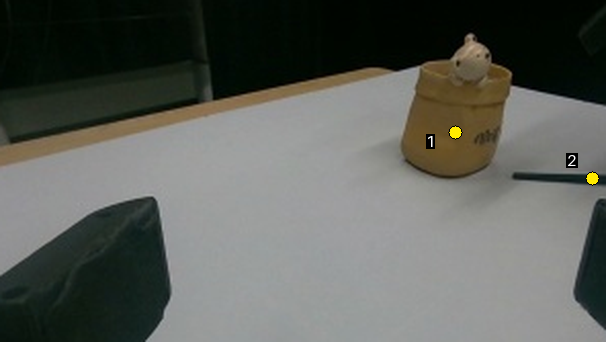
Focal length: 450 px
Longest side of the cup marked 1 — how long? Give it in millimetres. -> About 107 mm.
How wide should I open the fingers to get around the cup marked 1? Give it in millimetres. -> About 72 mm.
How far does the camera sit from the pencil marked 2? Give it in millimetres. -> About 374 mm.
